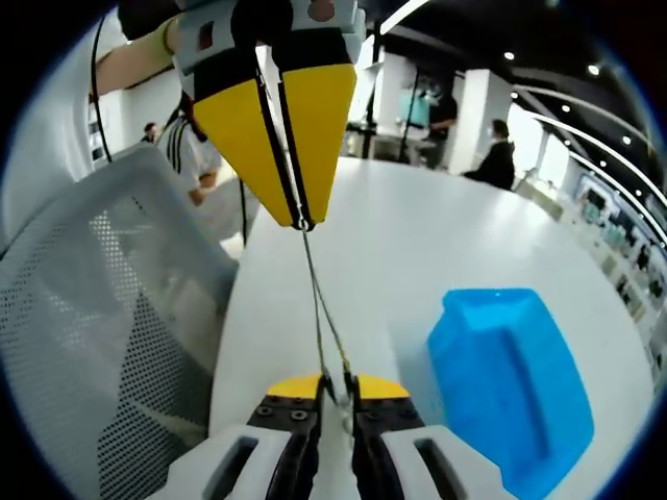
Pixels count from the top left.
Which lies at the greater depth: the spot at pixel 486,383 or the spot at pixel 197,358?
a. the spot at pixel 197,358
b. the spot at pixel 486,383
a.
Say the depth of the blue container at pixel 511,376.
a. 13.5cm
b. 7.2cm
a.
What's the depth of the spot at pixel 226,288 in this frame?
a. 10.1cm
b. 20.5cm
c. 14.3cm
d. 7.0cm
b.
Guess how far the spot at pixel 480,402 is from the lens.
a. 8.9cm
b. 4.1cm
c. 19.4cm
d. 1.9cm
a.
In this picture, how far from the camera is the spot at pixel 461,304?
a. 9.0cm
b. 13.0cm
b.
Depth ordering question: the spot at pixel 381,198 in front of the spot at pixel 244,366 relative to the camera?
a. Yes
b. No
b.
Quick check: how far is the blue container at pixel 511,376 from the spot at pixel 226,288?
a. 13.5cm
b. 29.1cm
b.
